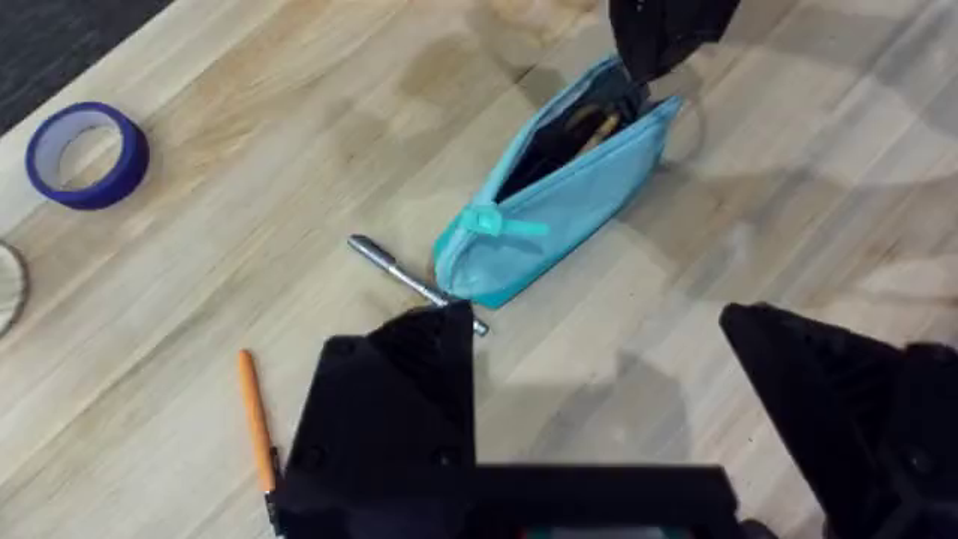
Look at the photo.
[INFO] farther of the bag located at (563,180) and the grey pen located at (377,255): grey pen
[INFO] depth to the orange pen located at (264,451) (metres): 0.42
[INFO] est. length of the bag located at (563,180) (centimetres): 23
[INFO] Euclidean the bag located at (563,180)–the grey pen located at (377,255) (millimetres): 171
